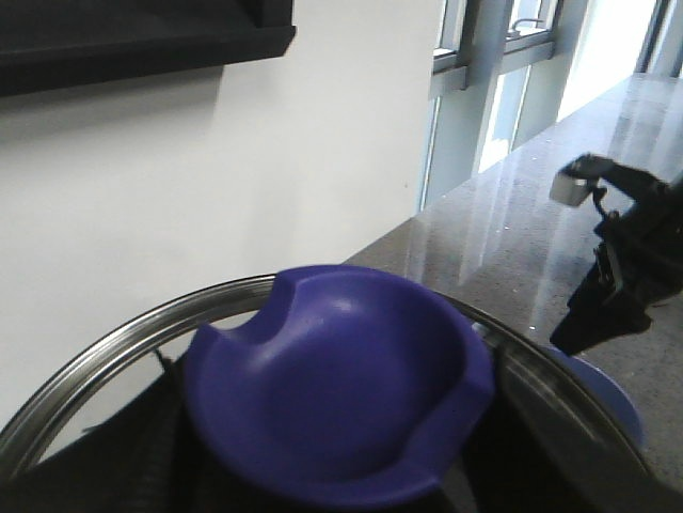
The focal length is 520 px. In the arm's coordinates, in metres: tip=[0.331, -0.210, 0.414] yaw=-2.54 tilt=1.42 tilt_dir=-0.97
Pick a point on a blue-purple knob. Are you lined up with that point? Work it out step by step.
Blue-purple knob: pixel (330, 385)
Going straight down, the gripper lands at: (340, 385)
Gap right in the picture: about -0.002 m
Gap up in the picture: about -0.007 m
Picture right, in the arm's axes = (cos(yaw), sin(yaw)) = (cos(-2.54), sin(-2.54)) = (-0.824, -0.566)
Picture up, in the arm's axes = (-sin(yaw), cos(yaw)) = (0.566, -0.824)
Move = gap right * picture right + gap up * picture up = -0.002 * (-0.824, -0.566) + (-0.007) * (0.566, -0.824) = (-0.002, 0.007) m
New position = tip + move = (0.331, -0.210) + (-0.002, 0.007) = (0.329, -0.203) m
Length of the move = sqrt((-0.002)^2 + 0.007^2) = 0.007 m
Lined up (within 0.02 m)? 0.007 < 0.02, so yes
